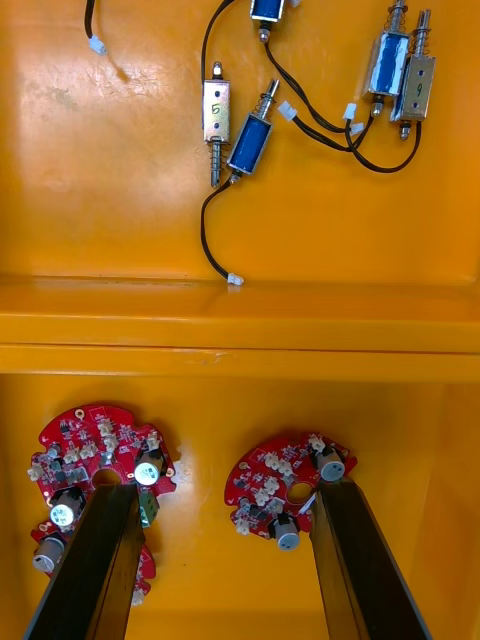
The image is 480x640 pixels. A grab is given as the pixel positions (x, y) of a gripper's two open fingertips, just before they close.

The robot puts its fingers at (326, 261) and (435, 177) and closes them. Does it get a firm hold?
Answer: No

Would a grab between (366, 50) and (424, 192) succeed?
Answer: No

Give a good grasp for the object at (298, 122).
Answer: [[341, 68], [355, 211]]

